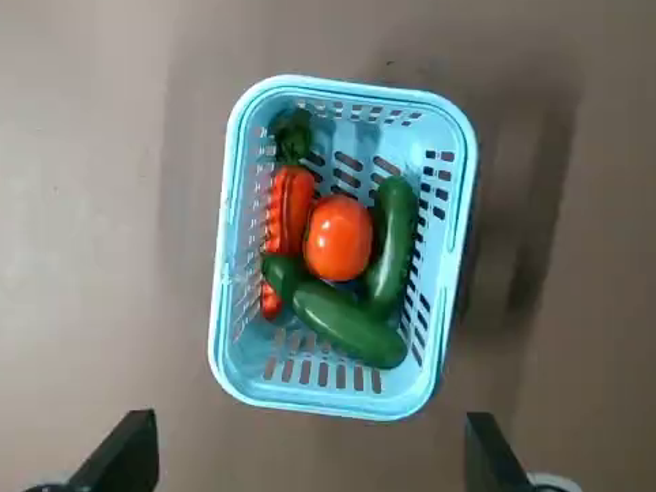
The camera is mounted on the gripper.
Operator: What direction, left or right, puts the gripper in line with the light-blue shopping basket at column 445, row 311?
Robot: right
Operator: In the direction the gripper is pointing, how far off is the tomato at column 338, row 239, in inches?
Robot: 13.8in
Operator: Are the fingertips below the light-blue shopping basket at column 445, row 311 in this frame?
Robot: yes
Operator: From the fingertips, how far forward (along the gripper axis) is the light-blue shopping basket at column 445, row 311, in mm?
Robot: 280mm
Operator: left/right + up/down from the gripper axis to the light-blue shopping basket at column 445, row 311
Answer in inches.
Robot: right: 3.6in / down: 1.7in
